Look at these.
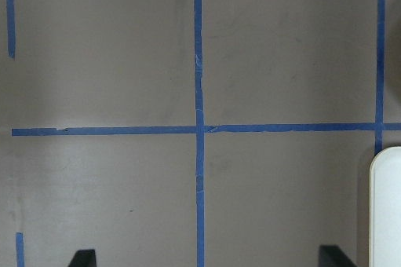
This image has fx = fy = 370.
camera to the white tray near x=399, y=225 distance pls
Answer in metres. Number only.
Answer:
0.489
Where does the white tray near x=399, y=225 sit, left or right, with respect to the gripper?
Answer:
right
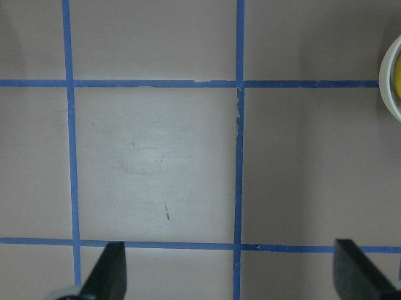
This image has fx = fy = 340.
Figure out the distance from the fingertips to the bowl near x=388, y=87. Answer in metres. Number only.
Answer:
0.336
